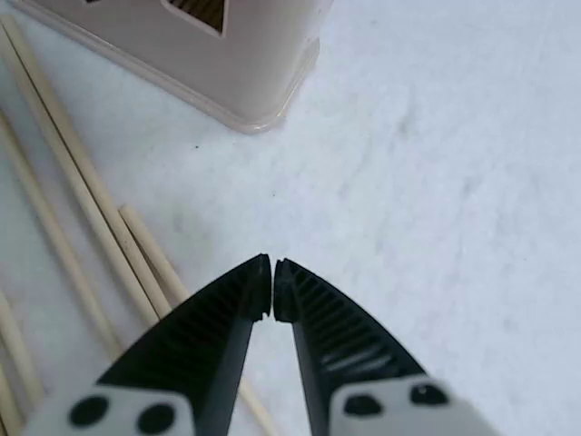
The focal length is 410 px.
> Looking at this photo, what's the depth of the surface at <423, 182>? In m, please.
Depth: 0.215 m.
> Range to the surface at <250, 59>? In m, please.
Around 0.151 m.
> Tell me which of the surface at <128, 123> and the surface at <524, 163> sits nearer to the lens.
The surface at <128, 123> is nearer.
> What is the distance between the camera and the surface at <73, 363>? In m, please.
Depth: 0.162 m.
> Tell me how far it is between the surface at <250, 59> and the surface at <423, 182>. In m, please.
Approximately 0.114 m.
> does the surface at <148, 381> exceed 0.036 m in distance from the camera
(yes/no)
Yes.
